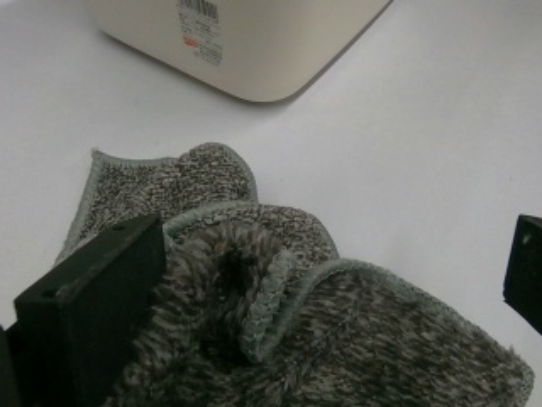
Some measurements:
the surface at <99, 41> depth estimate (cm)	26.8
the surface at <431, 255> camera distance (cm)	17.7
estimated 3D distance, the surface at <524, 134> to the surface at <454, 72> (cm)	7.0
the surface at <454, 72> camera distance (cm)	26.1
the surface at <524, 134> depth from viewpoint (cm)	22.6
